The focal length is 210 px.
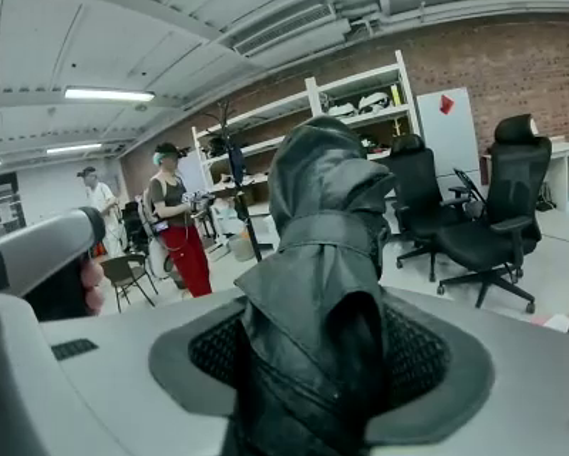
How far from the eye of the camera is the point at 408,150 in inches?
65.86

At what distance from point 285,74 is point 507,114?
3148 mm

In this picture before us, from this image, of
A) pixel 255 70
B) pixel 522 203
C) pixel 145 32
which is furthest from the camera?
pixel 255 70

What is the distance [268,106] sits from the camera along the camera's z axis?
2358mm

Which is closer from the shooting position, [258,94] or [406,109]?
[406,109]

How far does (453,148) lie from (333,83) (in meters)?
1.439

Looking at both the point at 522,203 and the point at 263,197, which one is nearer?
the point at 522,203

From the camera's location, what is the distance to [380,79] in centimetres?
182.8

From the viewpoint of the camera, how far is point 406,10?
1.616 m

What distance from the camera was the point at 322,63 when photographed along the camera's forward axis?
2379 millimetres

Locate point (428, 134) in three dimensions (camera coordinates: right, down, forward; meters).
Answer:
(1.392, -0.868, 1.650)

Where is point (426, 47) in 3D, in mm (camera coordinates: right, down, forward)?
(1681, -2160, 1670)

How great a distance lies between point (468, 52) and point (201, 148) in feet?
13.068

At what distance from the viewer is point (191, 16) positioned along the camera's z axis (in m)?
1.556

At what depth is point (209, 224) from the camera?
4.365 m

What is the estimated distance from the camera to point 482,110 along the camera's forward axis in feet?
5.426

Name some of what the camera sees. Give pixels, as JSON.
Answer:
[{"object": "umbrella", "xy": [316, 345]}]

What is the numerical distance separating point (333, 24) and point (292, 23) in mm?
470
